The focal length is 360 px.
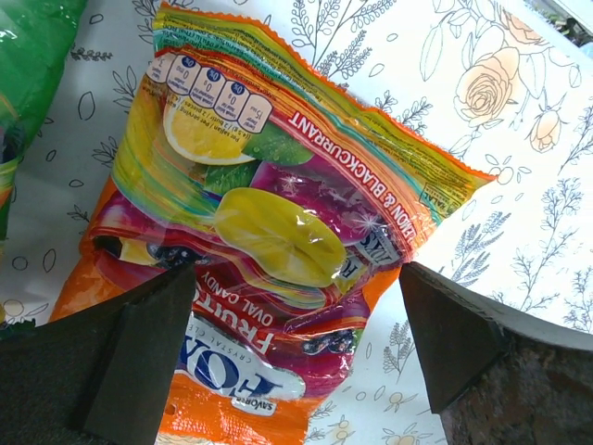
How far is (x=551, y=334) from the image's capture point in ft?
0.24

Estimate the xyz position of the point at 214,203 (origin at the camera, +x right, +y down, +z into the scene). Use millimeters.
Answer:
(-29, -8, 124)

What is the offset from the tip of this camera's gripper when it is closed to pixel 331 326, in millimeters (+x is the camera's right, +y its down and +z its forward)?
(14, 24, 6)

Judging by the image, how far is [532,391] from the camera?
0.07m

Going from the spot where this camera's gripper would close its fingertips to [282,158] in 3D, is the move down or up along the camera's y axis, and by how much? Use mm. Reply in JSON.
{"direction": "up", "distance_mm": 42}

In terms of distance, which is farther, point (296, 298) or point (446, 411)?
point (296, 298)

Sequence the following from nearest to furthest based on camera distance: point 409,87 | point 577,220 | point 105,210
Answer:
point 105,210
point 409,87
point 577,220

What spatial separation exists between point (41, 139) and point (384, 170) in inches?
5.02

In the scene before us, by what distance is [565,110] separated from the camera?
16.6 cm

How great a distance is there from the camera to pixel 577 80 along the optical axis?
16.1cm

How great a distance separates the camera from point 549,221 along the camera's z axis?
0.614 ft

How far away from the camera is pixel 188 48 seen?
0.11 m

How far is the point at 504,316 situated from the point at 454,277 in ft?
0.35

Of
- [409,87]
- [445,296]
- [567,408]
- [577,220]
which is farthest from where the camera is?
[577,220]

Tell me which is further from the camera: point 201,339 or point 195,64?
point 201,339

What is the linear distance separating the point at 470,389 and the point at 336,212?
68mm

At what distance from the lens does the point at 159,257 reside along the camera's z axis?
0.438 ft

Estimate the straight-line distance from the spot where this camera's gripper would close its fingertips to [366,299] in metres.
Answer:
0.04

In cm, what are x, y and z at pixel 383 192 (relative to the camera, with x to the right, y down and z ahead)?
(3.0, -1.2, 13.2)

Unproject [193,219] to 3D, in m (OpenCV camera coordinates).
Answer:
(-0.037, -0.003, 0.126)

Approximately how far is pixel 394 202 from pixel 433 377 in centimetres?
6.1

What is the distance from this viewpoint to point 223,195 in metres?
0.12

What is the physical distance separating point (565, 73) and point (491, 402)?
15.3 centimetres

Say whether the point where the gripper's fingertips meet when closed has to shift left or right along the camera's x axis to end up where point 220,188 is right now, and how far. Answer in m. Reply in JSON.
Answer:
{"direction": "left", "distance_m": 0.026}

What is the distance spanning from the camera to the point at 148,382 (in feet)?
0.34

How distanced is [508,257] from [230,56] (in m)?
0.17

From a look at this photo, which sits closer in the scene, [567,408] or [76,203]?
[567,408]
